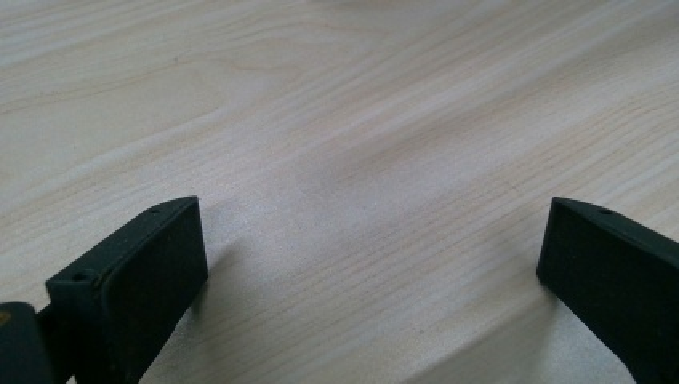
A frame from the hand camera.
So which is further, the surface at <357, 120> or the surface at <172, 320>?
The surface at <357, 120>, it's more distant.
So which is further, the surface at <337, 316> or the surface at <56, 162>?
The surface at <56, 162>, it's more distant.
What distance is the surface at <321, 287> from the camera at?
It's 9.8 cm away.
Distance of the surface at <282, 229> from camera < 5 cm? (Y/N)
N
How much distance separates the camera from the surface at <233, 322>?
About 9.5 cm from the camera.
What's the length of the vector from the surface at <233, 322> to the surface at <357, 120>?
They're about 7.6 cm apart.
